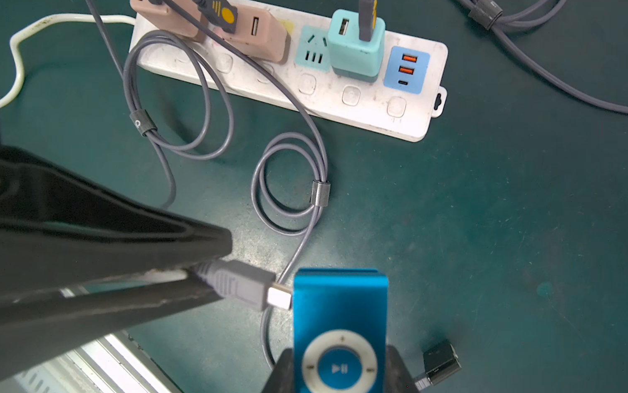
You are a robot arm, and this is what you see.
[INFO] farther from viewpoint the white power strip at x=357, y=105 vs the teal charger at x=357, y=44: white power strip
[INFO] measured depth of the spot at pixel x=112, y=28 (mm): 344
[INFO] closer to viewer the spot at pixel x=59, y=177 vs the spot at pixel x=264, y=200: spot at pixel x=59, y=177
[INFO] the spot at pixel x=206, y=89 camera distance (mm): 286
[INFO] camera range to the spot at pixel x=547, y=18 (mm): 242
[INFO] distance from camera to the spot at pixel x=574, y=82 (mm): 243
